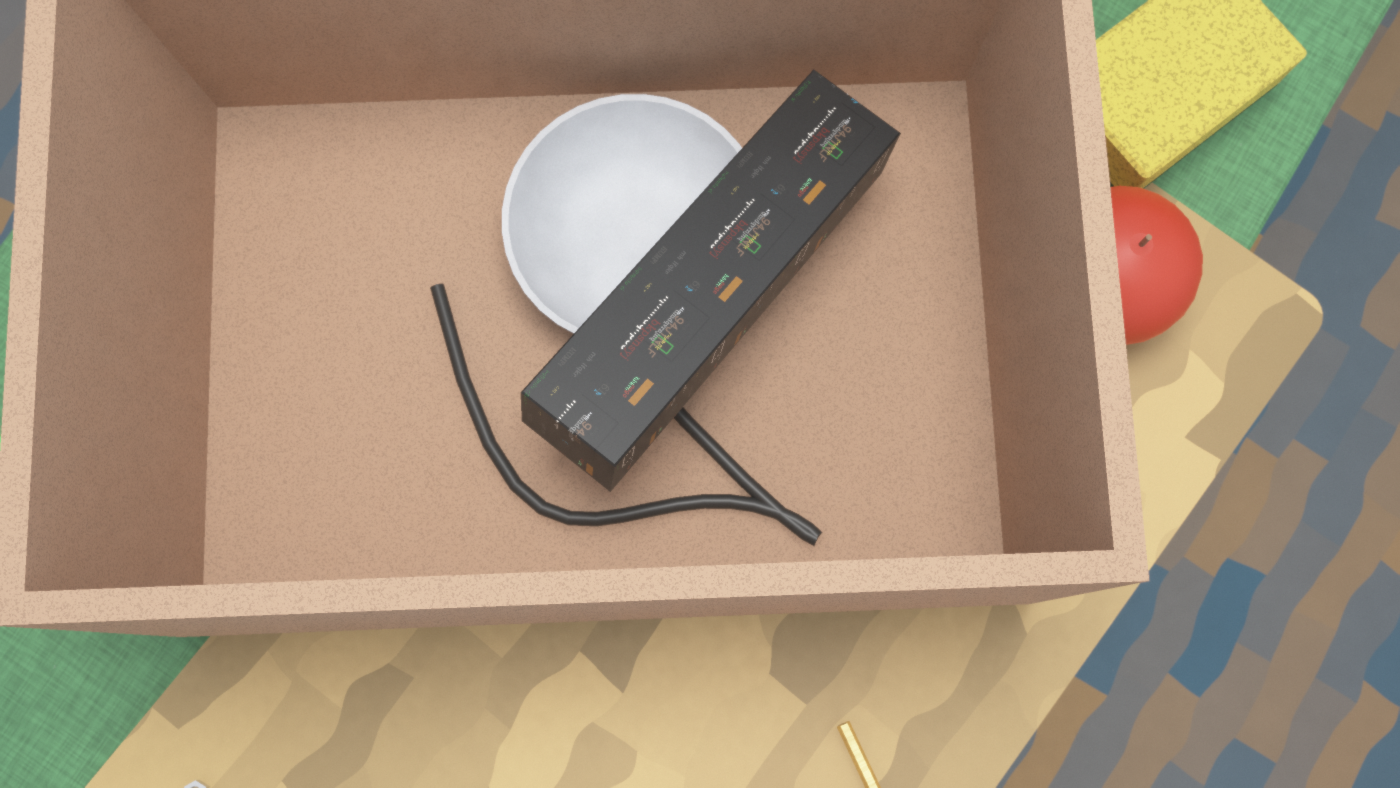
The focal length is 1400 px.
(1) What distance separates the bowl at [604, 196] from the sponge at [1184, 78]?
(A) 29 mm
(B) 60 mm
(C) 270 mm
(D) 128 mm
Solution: (C) 270 mm
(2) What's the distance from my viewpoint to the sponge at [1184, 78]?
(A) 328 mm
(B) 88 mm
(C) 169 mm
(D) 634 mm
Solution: (D) 634 mm
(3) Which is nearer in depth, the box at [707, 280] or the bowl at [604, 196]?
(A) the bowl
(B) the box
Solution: (B) the box
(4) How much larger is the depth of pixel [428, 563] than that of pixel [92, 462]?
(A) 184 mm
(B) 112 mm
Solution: (B) 112 mm
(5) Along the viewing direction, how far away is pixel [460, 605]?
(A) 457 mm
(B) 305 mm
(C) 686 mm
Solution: (A) 457 mm
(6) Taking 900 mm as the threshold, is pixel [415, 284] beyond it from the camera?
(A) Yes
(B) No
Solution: (B) No
